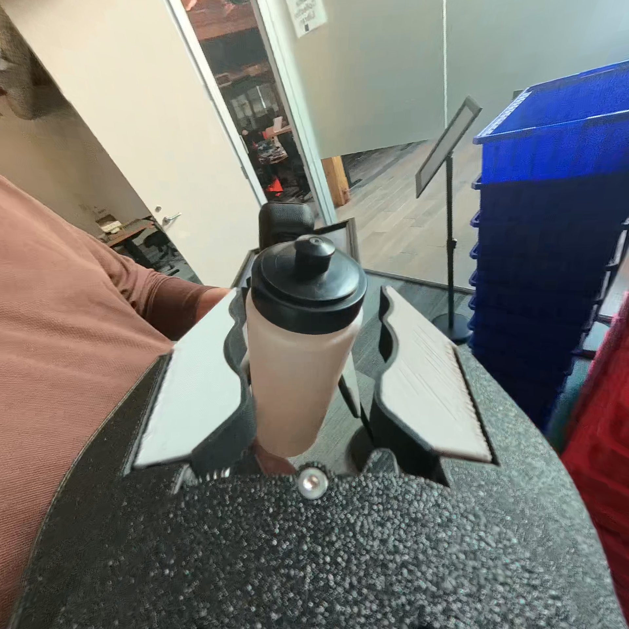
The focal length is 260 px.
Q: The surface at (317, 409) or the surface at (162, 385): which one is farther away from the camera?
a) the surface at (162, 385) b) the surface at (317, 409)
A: b
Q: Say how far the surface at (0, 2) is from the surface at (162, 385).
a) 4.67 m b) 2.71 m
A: b
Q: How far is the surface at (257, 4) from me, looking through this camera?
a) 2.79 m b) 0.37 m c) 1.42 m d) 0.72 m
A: c
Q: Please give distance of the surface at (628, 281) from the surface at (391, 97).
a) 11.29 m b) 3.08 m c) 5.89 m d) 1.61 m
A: d
